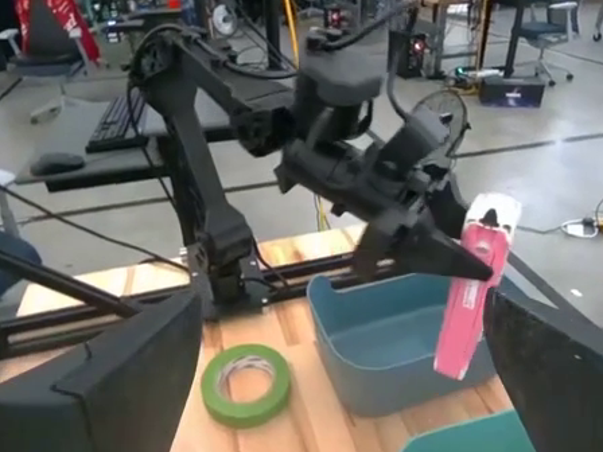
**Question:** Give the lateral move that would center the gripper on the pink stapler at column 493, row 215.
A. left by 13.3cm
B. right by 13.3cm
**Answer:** B

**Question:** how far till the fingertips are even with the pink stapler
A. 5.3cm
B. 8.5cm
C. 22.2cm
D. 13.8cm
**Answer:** C

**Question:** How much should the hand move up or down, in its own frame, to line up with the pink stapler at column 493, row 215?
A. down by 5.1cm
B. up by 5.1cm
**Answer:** A

